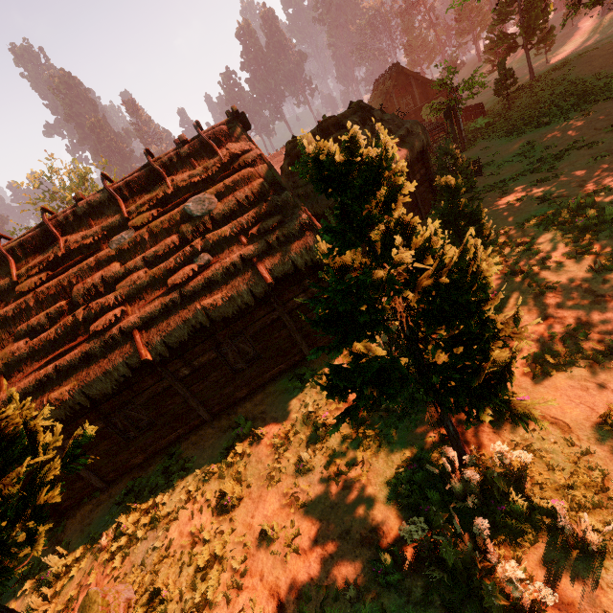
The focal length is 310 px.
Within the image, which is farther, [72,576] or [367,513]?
[72,576]

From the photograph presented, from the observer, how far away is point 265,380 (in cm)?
1056

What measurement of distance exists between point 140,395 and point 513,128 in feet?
87.7

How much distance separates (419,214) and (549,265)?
8075 mm

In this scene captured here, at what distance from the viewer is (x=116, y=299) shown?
9.27 metres

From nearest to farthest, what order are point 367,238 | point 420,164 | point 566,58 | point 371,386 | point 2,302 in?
1. point 367,238
2. point 371,386
3. point 2,302
4. point 420,164
5. point 566,58

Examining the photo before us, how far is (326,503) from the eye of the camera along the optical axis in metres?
6.49

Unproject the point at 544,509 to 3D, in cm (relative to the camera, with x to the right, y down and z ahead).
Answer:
(367, 312, 473)

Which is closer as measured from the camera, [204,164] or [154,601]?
[154,601]

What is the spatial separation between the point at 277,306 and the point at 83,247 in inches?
263

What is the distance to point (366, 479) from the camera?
6570 mm

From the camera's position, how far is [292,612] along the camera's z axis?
521 cm

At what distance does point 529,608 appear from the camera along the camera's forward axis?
159 inches

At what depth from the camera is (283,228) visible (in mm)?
9164

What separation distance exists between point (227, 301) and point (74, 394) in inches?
193

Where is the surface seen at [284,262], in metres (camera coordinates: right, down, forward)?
(-0.63, -1.28, 8.97)

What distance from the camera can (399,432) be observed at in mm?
7102

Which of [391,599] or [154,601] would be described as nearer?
[391,599]

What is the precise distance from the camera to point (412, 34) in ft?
190

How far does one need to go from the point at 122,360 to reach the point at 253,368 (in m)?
3.82

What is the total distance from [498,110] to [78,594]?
37.0m

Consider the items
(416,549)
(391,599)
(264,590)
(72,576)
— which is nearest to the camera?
(391,599)

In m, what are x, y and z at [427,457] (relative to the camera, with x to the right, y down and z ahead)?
(2.51, 3.12, 6.34)
